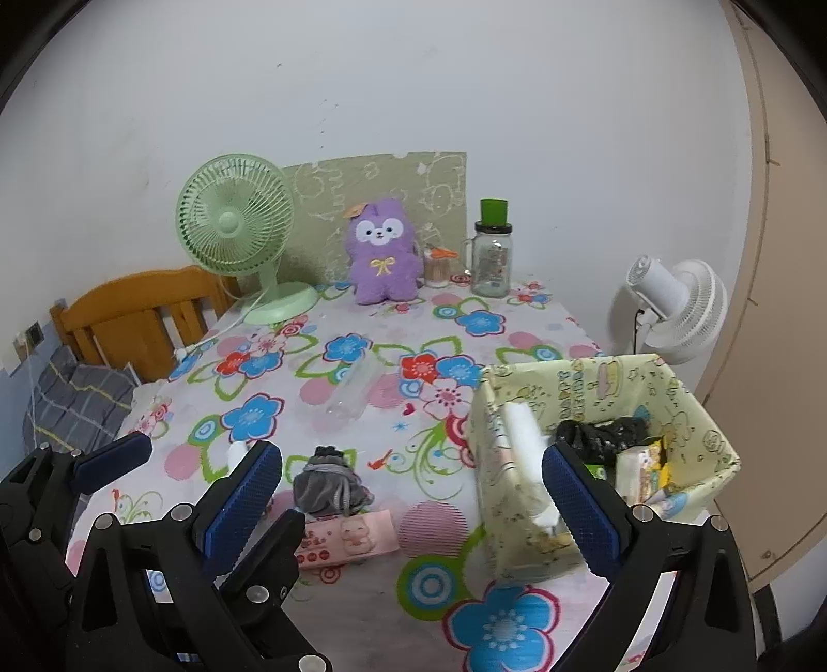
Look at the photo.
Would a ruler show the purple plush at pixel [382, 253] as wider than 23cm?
no

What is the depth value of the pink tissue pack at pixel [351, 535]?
approx. 22.4cm

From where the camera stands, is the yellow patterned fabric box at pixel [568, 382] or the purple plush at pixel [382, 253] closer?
the yellow patterned fabric box

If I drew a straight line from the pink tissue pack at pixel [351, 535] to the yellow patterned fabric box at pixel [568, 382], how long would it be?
approx. 22.5cm

